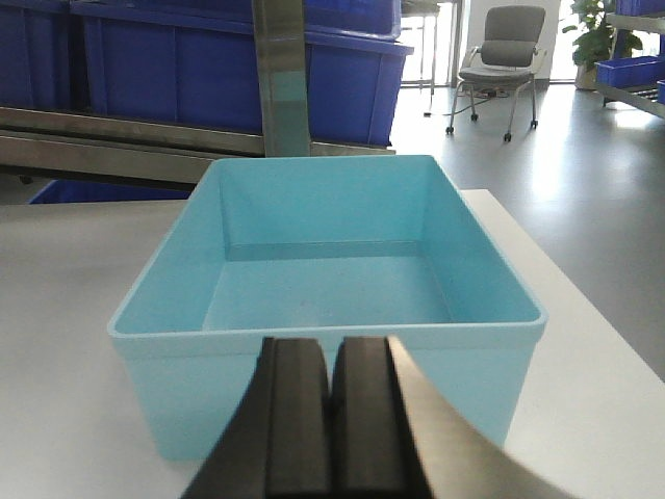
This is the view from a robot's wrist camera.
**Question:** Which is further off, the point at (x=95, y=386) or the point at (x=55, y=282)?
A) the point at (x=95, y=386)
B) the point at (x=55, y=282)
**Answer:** B) the point at (x=55, y=282)

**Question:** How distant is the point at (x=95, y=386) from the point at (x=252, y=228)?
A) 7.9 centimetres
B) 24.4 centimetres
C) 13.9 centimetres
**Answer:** B) 24.4 centimetres

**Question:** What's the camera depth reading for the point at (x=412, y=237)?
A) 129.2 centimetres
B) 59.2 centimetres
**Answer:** B) 59.2 centimetres

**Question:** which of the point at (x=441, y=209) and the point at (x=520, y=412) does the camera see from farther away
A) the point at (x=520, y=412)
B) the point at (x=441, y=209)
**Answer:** B) the point at (x=441, y=209)

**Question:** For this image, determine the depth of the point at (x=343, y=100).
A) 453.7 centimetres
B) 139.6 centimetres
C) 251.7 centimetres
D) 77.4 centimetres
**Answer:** D) 77.4 centimetres

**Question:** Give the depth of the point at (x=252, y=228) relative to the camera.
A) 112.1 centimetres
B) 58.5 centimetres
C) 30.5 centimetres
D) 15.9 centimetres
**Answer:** B) 58.5 centimetres

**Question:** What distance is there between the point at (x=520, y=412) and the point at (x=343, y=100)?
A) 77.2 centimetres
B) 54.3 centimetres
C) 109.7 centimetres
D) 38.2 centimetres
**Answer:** B) 54.3 centimetres

